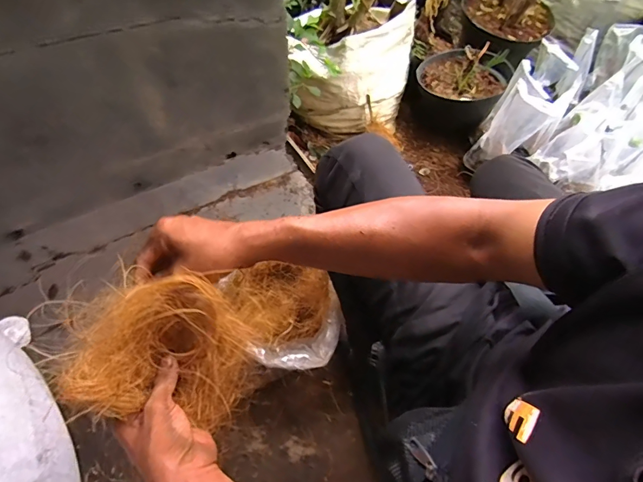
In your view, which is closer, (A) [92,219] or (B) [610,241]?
(B) [610,241]

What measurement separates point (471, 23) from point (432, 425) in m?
1.134

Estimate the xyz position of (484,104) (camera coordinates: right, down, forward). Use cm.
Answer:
(42.6, -35.7, 101.6)

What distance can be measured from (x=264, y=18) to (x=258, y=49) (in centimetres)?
5.8

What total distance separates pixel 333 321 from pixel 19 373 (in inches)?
18.99

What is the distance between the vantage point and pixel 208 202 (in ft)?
2.899

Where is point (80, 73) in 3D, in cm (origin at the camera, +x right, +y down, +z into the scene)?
(-37.3, -25.9, 61.4)

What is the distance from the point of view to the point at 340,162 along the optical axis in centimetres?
52.8

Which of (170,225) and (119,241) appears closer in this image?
(170,225)

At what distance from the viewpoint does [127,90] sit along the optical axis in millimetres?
661

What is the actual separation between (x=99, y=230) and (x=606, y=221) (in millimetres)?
868

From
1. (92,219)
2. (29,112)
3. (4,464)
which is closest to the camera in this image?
(4,464)

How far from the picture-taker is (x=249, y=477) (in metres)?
0.659

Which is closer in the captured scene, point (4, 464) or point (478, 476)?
point (478, 476)

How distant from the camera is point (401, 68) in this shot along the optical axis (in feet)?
3.385

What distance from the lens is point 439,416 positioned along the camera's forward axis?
1.294 feet

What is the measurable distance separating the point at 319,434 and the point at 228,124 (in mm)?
633

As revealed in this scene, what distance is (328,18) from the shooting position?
921 millimetres

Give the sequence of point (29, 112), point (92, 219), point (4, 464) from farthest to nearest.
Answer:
point (92, 219) > point (29, 112) > point (4, 464)

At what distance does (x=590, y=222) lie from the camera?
0.256m

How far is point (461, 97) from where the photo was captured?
1.002m

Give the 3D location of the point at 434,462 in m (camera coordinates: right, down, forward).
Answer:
(0.105, 0.205, 0.361)

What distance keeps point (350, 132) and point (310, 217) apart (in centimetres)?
72.4
